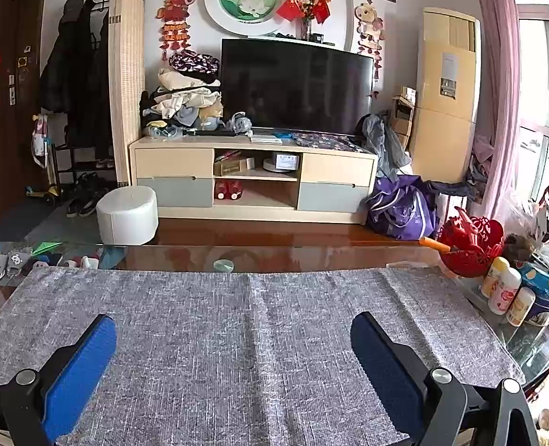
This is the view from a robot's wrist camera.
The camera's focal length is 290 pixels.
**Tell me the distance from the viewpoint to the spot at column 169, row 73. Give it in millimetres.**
1585 millimetres

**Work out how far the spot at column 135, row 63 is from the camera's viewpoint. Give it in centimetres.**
142.0 centimetres

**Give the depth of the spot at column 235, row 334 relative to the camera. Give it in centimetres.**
43.9 centimetres

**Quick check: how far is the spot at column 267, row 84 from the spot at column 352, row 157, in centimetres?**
75.0 centimetres

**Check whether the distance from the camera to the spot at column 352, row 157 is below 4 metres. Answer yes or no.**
Yes

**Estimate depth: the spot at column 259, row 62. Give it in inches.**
68.4 inches

